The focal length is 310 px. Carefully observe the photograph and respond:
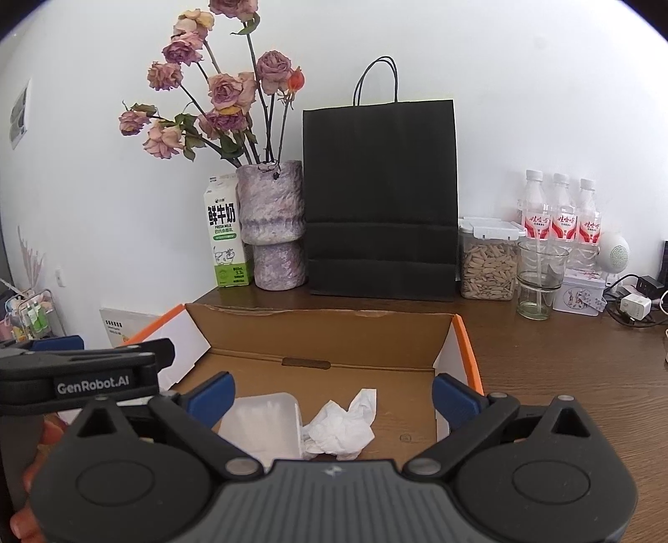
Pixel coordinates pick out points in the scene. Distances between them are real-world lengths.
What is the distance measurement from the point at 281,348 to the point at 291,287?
0.835 ft

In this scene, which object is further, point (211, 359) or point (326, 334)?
point (211, 359)

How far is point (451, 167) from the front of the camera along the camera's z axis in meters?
0.41

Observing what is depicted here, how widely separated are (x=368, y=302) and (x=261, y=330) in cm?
22.2

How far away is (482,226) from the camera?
44.4cm

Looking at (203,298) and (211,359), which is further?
(203,298)

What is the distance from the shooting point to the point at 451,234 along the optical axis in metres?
0.45

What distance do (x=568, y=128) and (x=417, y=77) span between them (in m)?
0.31

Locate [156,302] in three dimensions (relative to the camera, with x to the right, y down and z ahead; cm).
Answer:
(-57.0, 0.3, 87.9)

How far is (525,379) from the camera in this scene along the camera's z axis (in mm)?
294

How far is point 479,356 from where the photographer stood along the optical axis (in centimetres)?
34.9

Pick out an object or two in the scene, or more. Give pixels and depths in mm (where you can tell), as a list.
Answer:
- orange-edged side wall (467,355): 230 mm
- crumpled white tissue (340,430): 230 mm
- glass (538,284)
- bench (542,355): 327 mm
- cardboard box (326,334): 340 mm
- white plastic case (262,425): 216 mm

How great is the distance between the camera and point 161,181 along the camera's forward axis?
27.55 inches

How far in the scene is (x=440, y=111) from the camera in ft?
1.26

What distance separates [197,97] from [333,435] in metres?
0.77

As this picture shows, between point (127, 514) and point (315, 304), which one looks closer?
point (127, 514)

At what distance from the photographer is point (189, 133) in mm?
461

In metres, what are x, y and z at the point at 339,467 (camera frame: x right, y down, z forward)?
(0.001, 0.033, 0.056)
